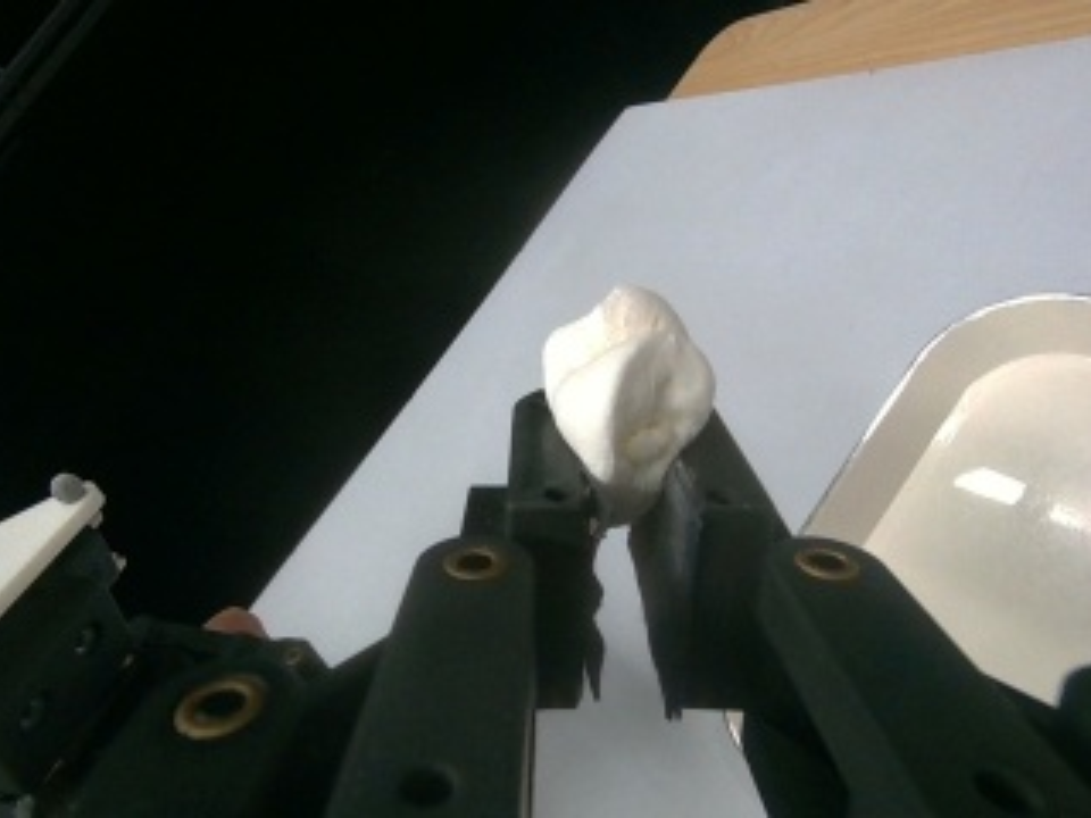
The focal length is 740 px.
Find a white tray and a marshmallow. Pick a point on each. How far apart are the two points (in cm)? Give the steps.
White tray: at (1044, 485), depth ≈ 19.1 cm
Marshmallow: at (629, 369), depth ≈ 9.2 cm
Offset in the image plane ≈ 12.3 cm
Depth offset = 19.1 - 9.2 = 9.9 cm
Total distance = sqrt(offset in the image plane^2 + depth offset^2) = sqrt(12.3^2 + 9.9^2) = 15.8 cm
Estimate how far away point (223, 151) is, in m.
0.74
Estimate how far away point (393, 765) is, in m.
0.05
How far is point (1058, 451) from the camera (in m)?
0.19
